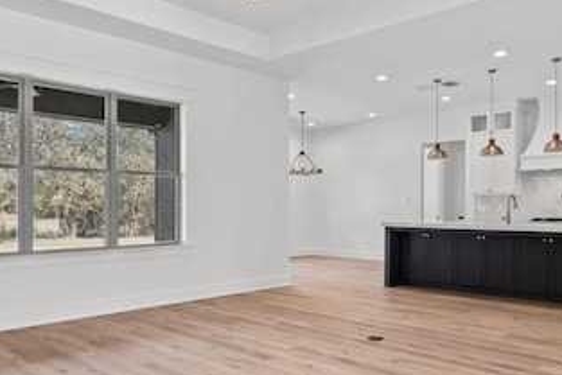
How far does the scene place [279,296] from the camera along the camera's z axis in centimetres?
653

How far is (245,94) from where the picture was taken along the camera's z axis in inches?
279

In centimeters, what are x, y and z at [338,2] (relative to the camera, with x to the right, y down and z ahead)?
(59, -190, 554)

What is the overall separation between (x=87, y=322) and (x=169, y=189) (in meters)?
1.81

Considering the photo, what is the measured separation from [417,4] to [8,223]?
14.2 feet

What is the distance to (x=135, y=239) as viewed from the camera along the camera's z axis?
19.6 feet

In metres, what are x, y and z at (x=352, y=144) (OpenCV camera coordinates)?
(1.61, -0.96, 12.01)

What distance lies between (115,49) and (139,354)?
3274 mm

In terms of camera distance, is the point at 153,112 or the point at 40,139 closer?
the point at 40,139

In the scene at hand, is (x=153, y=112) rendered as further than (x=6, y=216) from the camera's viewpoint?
Yes

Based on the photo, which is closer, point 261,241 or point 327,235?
point 261,241

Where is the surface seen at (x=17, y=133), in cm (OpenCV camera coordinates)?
(-247, -50, 506)

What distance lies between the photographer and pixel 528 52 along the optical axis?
21.0 ft

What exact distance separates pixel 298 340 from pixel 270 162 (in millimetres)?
3371

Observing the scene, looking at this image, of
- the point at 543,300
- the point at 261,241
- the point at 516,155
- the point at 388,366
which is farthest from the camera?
the point at 516,155

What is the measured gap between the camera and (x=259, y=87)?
727cm

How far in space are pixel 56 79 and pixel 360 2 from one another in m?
3.11

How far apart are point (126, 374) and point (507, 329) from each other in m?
3.29

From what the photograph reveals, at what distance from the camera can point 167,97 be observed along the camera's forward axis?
20.3ft

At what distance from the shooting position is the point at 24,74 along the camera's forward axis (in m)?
5.04

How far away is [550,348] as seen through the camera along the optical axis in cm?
414

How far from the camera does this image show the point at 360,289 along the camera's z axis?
23.5ft

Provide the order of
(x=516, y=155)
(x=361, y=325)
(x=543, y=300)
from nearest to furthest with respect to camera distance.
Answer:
1. (x=361, y=325)
2. (x=543, y=300)
3. (x=516, y=155)
